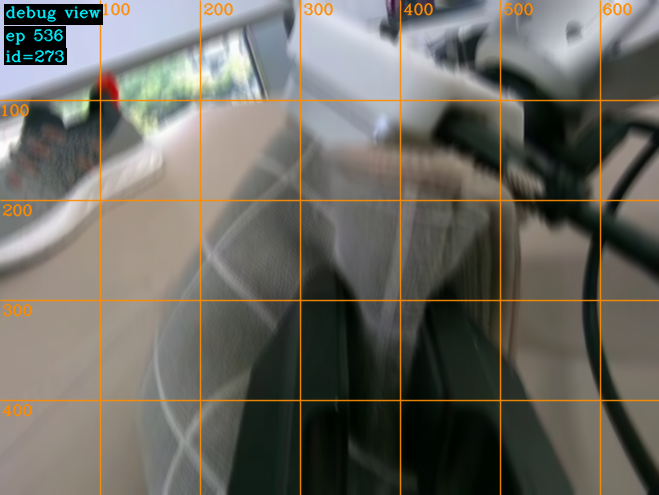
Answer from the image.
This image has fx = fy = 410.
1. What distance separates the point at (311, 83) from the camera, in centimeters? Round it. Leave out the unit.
10
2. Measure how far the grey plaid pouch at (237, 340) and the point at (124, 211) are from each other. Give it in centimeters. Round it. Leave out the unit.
36
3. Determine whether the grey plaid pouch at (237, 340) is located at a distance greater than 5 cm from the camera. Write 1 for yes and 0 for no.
1
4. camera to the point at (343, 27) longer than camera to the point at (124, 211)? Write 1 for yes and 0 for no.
0
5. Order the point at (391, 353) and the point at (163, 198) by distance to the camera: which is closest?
point at (391, 353)
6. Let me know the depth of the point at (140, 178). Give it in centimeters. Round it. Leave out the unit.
44
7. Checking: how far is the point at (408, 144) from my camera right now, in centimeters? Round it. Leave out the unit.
8
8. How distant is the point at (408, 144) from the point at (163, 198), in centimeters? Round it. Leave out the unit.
37
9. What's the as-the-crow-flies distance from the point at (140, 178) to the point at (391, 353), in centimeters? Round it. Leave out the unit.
44
